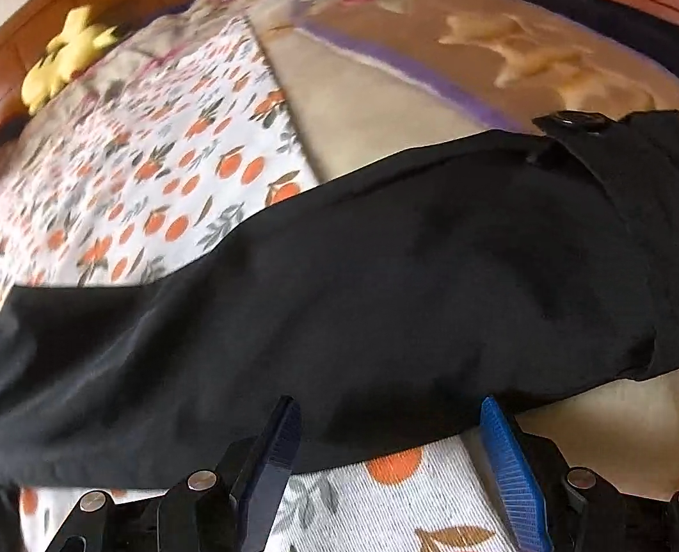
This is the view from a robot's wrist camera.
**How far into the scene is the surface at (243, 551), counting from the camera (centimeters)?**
That's 6 centimeters.

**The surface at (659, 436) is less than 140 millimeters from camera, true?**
yes

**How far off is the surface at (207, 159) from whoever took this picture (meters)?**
It's roughly 0.29 meters from the lens.

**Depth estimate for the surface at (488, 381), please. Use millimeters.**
It's 110 millimeters away.

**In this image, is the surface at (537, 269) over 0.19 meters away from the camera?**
no

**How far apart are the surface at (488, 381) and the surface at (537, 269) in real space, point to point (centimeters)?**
That's roughly 4 centimeters.

